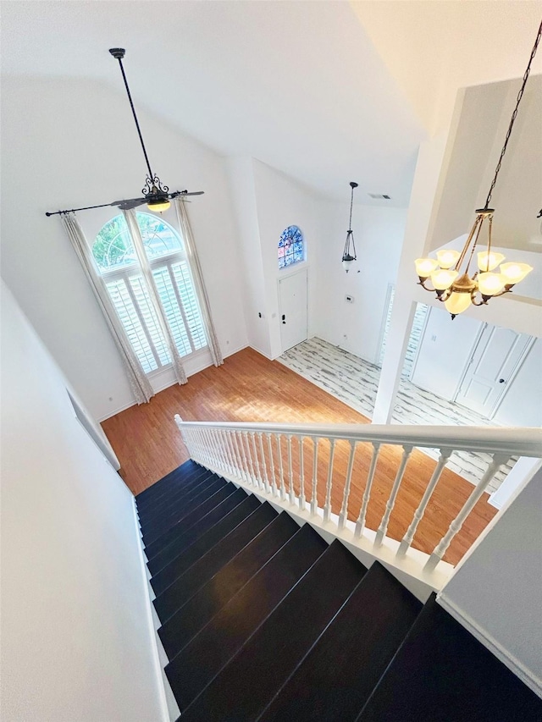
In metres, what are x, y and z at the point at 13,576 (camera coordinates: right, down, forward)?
(-0.64, 0.54, 0.77)

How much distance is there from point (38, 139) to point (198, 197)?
230cm

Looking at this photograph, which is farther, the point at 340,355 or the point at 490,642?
the point at 340,355

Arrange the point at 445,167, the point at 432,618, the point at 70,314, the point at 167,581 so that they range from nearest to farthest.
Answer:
the point at 432,618 → the point at 167,581 → the point at 445,167 → the point at 70,314

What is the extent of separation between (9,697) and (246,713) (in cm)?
101

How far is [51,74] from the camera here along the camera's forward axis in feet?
12.0

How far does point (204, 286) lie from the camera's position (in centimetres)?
625

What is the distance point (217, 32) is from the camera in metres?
2.71

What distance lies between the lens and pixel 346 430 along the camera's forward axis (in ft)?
4.28

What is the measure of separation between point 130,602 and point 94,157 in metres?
5.33

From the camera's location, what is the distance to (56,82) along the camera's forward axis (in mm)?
3857

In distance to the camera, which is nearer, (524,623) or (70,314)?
(524,623)

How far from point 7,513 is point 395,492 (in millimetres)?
1302

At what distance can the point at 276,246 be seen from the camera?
611 cm

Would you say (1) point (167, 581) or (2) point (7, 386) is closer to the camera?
(2) point (7, 386)

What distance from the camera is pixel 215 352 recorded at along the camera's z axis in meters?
6.90

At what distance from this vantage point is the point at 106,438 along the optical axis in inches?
202

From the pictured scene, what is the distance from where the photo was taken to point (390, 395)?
466 centimetres

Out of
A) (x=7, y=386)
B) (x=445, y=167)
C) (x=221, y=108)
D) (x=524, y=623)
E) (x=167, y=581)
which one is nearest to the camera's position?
(x=524, y=623)

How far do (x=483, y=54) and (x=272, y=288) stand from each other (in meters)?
4.42

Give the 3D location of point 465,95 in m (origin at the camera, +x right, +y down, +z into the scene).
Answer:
(1.74, -2.38, 2.78)

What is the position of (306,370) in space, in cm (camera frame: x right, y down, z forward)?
(77, 20, 679)

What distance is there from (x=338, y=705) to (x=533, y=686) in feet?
2.01
